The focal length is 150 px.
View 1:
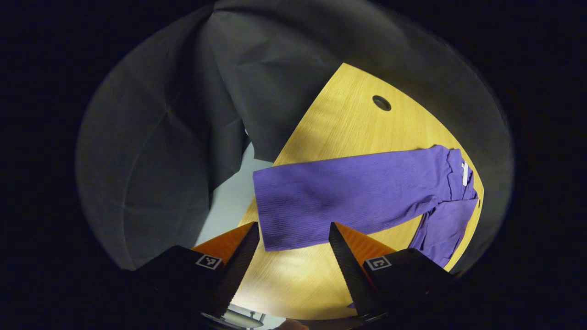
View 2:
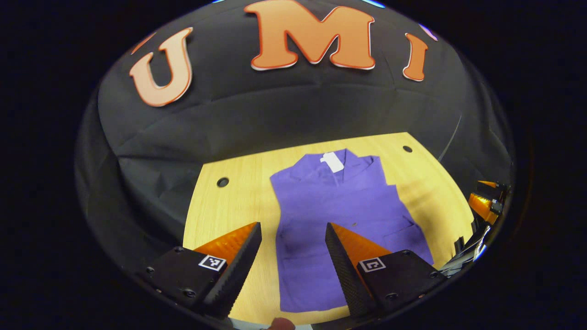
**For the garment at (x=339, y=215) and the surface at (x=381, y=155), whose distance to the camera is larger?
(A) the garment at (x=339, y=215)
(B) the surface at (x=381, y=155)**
B

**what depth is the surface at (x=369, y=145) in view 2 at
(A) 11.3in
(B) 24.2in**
B

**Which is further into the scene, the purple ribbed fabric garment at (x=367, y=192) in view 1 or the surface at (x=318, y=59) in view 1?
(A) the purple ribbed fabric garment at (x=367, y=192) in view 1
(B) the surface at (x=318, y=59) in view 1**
B

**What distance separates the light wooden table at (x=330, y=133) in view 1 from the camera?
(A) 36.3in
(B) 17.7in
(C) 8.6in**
C

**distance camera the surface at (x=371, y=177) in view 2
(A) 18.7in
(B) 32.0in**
A

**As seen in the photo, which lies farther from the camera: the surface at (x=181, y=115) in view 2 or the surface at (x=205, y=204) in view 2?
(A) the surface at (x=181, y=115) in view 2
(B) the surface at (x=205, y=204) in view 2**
B

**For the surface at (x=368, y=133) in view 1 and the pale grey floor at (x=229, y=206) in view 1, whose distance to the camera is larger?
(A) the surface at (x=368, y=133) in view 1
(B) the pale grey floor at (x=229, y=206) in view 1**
B

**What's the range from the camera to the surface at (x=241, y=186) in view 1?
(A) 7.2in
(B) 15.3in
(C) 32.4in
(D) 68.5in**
C

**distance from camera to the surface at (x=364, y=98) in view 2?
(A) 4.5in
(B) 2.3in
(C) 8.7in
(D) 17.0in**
D

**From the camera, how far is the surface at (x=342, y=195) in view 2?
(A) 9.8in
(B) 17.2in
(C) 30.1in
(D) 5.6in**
B

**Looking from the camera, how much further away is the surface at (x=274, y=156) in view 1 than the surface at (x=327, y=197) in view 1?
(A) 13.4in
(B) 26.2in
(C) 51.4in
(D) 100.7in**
B

